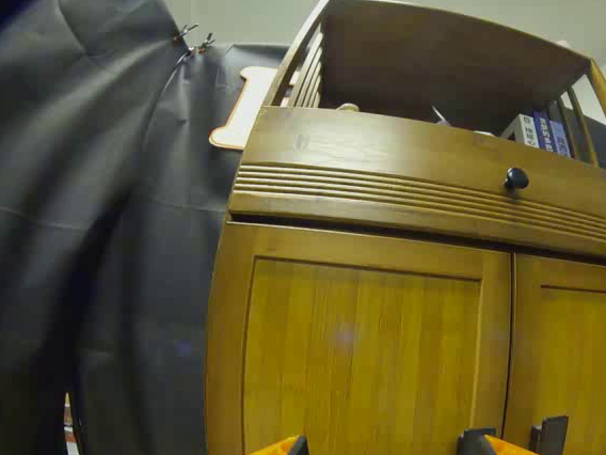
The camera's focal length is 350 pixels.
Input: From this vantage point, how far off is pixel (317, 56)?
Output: 0.605 m
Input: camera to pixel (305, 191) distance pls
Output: 0.297 m
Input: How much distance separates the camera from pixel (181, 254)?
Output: 0.647 m
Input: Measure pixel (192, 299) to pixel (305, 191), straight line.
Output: 0.427 m
